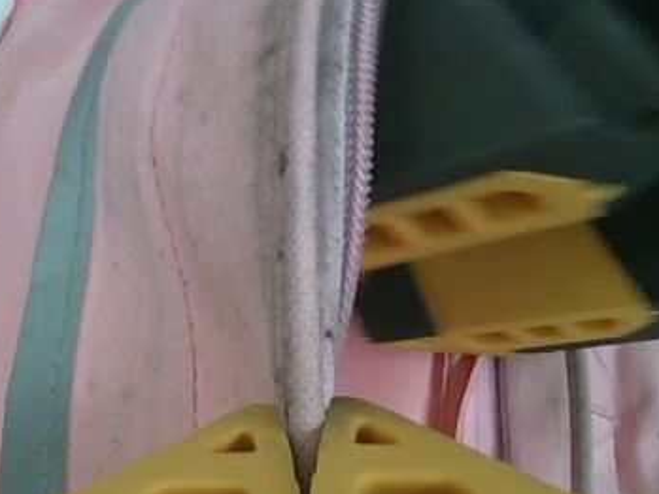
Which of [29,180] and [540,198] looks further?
[29,180]

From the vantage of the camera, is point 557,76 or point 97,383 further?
point 97,383

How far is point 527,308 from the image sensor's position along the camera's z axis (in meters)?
0.162

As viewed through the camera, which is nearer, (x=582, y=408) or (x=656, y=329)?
(x=656, y=329)

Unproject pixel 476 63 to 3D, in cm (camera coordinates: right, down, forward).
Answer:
(2.0, -2.5, 10.0)

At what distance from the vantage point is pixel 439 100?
0.333 ft

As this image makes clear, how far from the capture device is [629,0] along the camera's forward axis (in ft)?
0.354

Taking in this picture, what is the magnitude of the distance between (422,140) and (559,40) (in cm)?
2.5

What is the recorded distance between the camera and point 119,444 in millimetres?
155

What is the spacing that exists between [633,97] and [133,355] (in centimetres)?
11.3

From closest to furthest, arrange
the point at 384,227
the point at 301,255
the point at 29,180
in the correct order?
the point at 301,255
the point at 384,227
the point at 29,180

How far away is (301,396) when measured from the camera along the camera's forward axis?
8.5cm

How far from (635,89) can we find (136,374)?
0.112 m

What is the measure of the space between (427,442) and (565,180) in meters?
0.042

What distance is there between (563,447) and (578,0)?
14.0 cm

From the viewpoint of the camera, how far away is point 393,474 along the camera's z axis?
0.075 metres

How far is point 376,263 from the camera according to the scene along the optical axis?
130 mm

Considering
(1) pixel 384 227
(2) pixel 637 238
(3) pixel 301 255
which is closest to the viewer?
(3) pixel 301 255

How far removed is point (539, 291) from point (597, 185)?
60 millimetres

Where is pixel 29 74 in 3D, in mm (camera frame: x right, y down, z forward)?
(-91, -52, 214)

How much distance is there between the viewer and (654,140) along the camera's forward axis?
0.324 feet

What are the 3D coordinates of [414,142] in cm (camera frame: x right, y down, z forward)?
(1.2, -1.5, 10.2)

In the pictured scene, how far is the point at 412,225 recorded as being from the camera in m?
0.117
